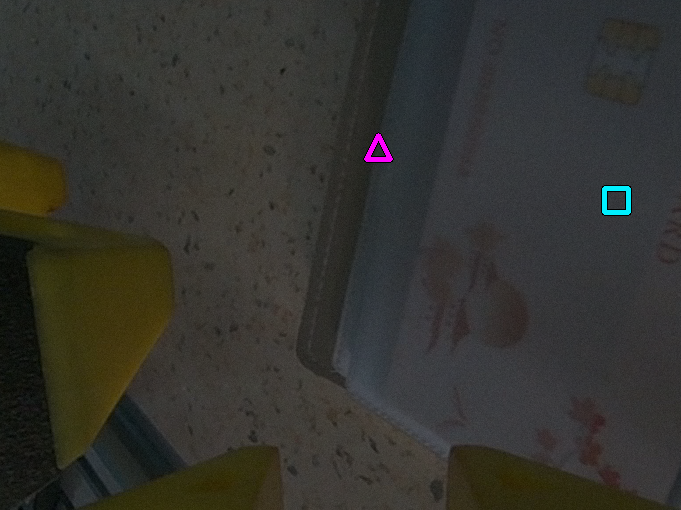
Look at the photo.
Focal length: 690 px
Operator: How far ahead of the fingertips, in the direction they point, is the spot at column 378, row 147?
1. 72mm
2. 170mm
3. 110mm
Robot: 1
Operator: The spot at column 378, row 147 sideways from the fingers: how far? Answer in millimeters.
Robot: 4mm to the right
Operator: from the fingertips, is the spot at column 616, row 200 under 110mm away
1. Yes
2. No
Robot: 1
